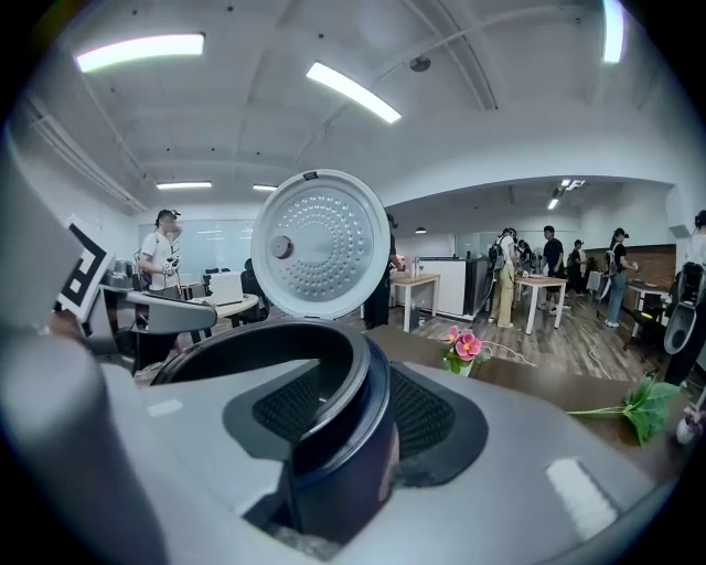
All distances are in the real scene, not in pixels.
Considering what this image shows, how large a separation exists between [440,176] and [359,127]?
6.037ft

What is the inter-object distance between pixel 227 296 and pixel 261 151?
3791 millimetres

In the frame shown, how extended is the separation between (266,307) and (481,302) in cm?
347.7

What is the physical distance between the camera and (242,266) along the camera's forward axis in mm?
4287

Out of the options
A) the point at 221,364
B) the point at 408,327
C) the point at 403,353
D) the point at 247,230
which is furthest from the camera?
the point at 247,230

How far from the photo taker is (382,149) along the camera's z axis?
3055mm

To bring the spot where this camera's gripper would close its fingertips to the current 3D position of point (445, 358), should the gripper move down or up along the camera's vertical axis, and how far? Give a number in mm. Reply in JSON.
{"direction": "down", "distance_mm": 132}

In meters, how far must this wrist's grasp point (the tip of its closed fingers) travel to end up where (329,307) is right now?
0.177

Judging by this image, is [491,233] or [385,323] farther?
[491,233]

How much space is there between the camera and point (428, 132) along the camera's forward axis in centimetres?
226.3

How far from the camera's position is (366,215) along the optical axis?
0.261 m

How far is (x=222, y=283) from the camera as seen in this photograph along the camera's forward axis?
1.166 metres

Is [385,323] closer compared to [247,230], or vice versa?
[385,323]

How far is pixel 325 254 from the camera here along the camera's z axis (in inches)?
11.11

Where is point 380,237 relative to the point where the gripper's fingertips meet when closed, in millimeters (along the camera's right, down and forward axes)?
(44, -119, 146)

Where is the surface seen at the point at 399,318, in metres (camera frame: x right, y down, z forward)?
(0.738, 0.646, 2.713)

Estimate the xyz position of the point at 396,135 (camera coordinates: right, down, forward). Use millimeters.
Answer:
(825, -2951, 2708)

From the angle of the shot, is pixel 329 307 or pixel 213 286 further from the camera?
pixel 213 286

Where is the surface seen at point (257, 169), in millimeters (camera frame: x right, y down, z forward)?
(-2626, -2955, 3581)

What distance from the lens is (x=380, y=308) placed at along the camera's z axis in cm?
213.3

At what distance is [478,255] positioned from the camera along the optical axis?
4.927 meters

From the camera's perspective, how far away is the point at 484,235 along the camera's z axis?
4.664 meters

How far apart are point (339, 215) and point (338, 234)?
0.033 m

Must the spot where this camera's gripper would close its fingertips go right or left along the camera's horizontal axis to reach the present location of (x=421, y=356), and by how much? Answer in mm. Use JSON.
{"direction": "right", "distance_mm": 219}

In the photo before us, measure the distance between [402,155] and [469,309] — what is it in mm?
3112

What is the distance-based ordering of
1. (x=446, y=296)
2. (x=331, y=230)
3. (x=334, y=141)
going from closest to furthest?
(x=331, y=230)
(x=446, y=296)
(x=334, y=141)

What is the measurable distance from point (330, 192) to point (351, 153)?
4319mm
